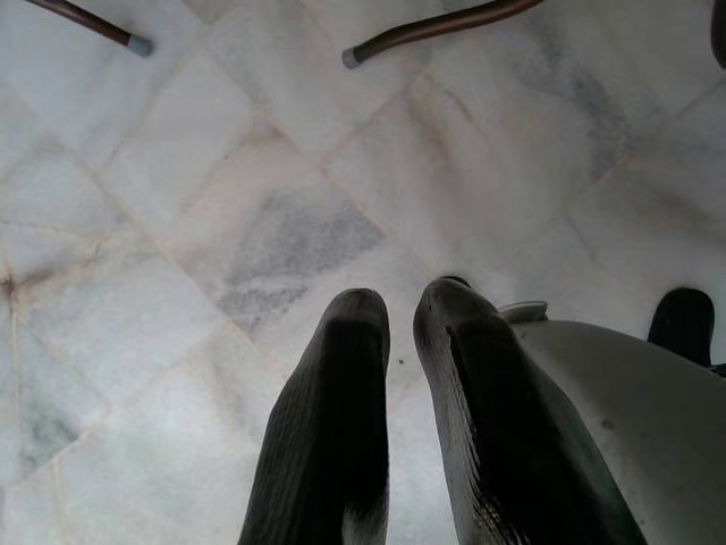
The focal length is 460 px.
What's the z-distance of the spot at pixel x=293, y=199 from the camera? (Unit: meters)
0.673 metres
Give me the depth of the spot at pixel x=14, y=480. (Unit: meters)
0.727 metres
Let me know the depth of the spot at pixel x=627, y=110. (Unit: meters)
0.630 metres
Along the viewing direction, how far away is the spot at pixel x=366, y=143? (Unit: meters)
0.664 metres
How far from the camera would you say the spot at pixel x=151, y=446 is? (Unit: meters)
0.699 metres
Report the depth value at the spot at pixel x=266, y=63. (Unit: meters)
0.681 metres
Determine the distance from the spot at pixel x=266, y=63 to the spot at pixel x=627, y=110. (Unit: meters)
0.520 metres
